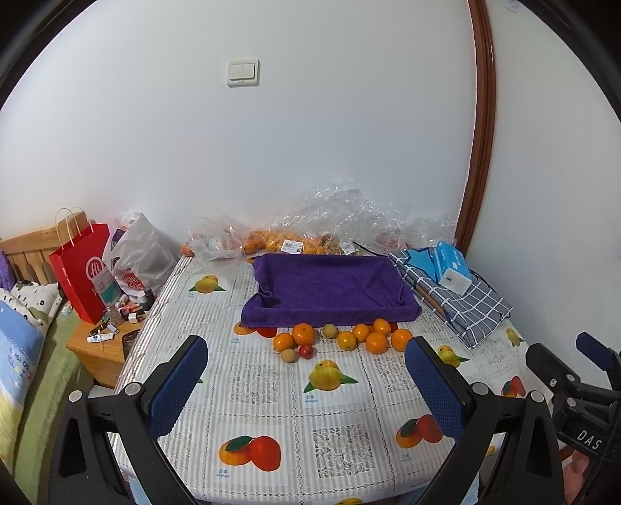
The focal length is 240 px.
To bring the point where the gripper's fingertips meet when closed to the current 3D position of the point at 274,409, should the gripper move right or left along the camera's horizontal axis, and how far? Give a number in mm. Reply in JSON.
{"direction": "left", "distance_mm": 45}

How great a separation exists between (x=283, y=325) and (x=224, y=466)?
10.79 inches

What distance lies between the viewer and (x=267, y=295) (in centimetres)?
47.5

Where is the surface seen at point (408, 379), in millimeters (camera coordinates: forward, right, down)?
(345, 171, 184)

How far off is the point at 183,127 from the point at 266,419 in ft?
2.423

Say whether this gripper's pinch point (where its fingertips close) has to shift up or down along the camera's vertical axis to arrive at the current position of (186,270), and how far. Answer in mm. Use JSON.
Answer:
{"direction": "up", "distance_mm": 32}

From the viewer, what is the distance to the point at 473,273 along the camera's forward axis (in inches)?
26.35

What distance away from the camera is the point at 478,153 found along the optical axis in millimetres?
597

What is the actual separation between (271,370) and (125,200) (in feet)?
2.444

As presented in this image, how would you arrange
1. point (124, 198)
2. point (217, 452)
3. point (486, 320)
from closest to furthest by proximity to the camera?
point (217, 452) → point (486, 320) → point (124, 198)

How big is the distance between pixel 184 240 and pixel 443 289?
2.599 feet

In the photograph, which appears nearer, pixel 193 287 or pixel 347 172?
pixel 193 287

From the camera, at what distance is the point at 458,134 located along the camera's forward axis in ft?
1.962

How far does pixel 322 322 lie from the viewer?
0.439 metres

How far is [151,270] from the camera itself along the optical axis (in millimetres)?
611

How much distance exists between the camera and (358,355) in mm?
395

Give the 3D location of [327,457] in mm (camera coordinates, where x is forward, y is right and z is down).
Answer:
(240, 28, 244)

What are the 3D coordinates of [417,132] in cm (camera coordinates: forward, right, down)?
(60.2, 34.9, -43.2)

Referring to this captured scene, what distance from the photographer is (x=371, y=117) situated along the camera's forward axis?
0.578 metres

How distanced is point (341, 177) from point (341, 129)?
5.76 inches

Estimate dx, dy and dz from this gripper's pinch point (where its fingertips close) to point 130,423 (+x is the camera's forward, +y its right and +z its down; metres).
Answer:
(-0.084, -0.054, 0.012)

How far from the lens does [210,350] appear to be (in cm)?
37.8

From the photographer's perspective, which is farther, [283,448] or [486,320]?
[486,320]

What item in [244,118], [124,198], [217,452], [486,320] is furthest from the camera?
[124,198]

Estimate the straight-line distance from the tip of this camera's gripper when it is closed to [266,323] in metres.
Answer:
0.317

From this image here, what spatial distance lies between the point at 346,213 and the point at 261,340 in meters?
0.461

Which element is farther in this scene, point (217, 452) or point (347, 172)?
point (347, 172)
